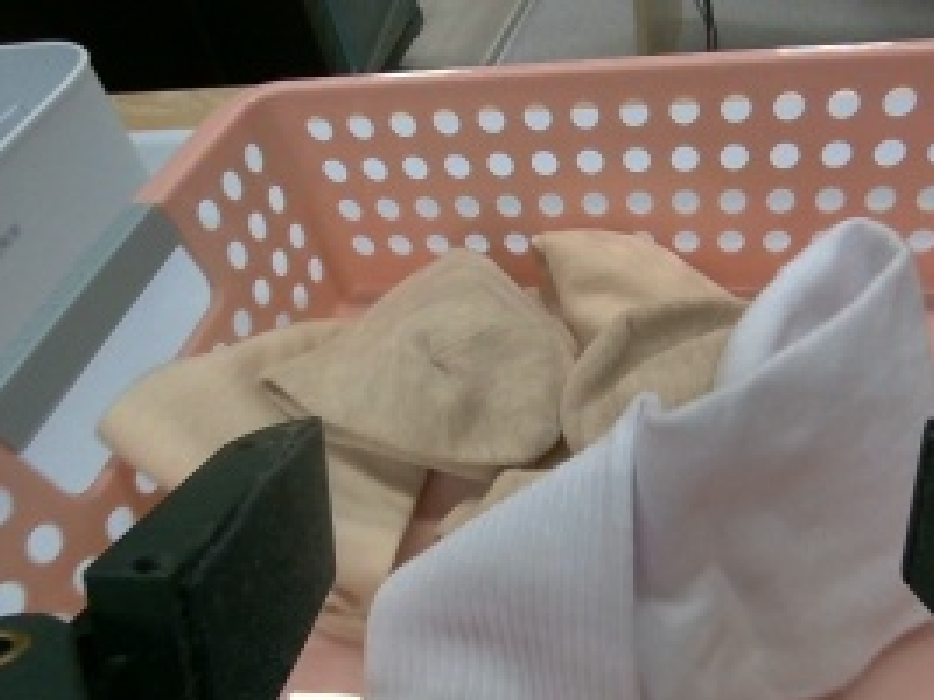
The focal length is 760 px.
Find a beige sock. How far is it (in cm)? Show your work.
Location: (432, 386)
Opposite edges: (353, 446), (552, 316)
Size in pixels = √((552 − 353)² + (446 − 316)²) = 238 px
Actual size ≈ 7.2 cm
Depth = focal length × actual size ÷ size in pixels = 760 × 7.2 ÷ 238 = 23.0 cm
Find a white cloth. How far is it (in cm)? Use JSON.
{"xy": [669, 596], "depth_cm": 15.5}
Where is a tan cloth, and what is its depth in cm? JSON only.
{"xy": [613, 271], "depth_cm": 23.7}
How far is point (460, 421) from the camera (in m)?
0.212
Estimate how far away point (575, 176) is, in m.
0.248
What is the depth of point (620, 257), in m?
0.241
